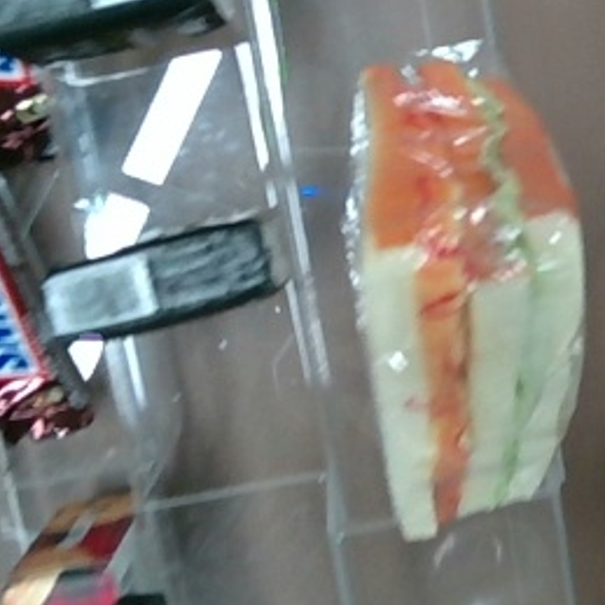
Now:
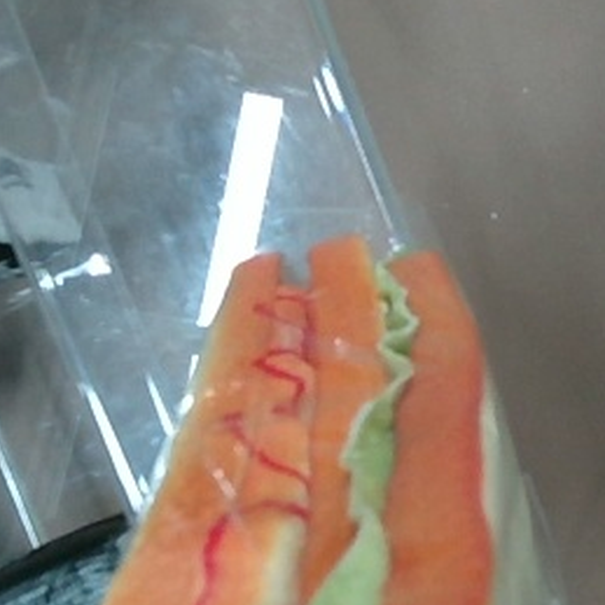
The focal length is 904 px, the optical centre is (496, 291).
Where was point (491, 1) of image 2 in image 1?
out of view
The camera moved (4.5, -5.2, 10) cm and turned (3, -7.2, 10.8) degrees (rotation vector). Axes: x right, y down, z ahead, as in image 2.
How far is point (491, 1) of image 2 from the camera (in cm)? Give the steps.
Same point in image 1: out of view, so can't triangulate
Depth ≈ 33.3 cm
